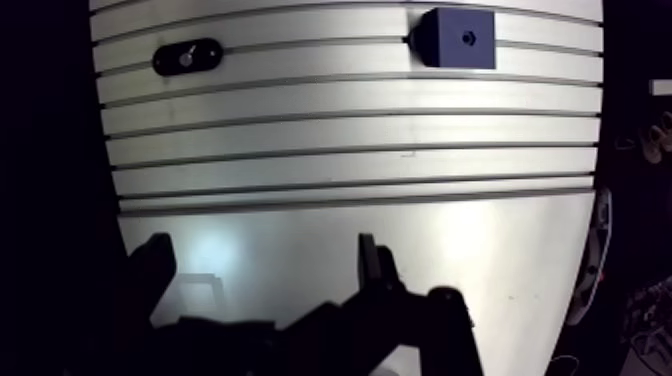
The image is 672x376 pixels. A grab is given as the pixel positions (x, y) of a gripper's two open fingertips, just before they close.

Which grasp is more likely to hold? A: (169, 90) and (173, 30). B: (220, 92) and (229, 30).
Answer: A

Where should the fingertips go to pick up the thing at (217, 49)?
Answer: [[181, 28], [193, 87]]

